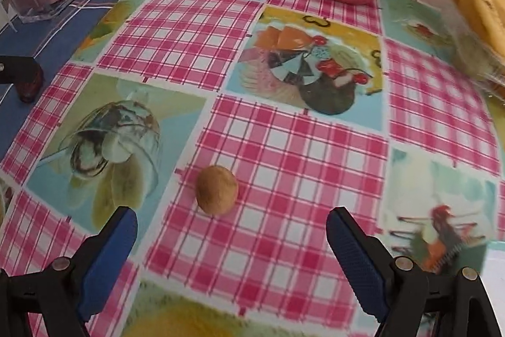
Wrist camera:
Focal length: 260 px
Q1. Tap the dark fruit seen at 30,89 on its right side, camera view. Does the dark fruit seen at 30,89 end up closer or farther, relative to the small tan round fruit seen at 217,189?
A1. farther

Q2. If two balls were rolled at equal speed straight from the camera, one to the dark fruit seen at 30,89 and one to the small tan round fruit seen at 217,189, which object would be hit first, the small tan round fruit seen at 217,189 or the dark fruit seen at 30,89?
A2. the small tan round fruit

Q3. From the camera's view, which side of the dark fruit seen at 30,89 faces away from the small tan round fruit seen at 217,189, left or right, so a sideways reach there won't hit the small tan round fruit seen at 217,189?
A3. left

Q4. Starting at the camera, which would the arm touch after the shorter straight move, the dark fruit seen at 30,89 or the small tan round fruit seen at 217,189?
A4. the small tan round fruit

Q5. With y measured upward from the image's bottom edge, is the y of the small tan round fruit seen at 217,189 greater than the y of the dark fruit seen at 30,89?
A5. no

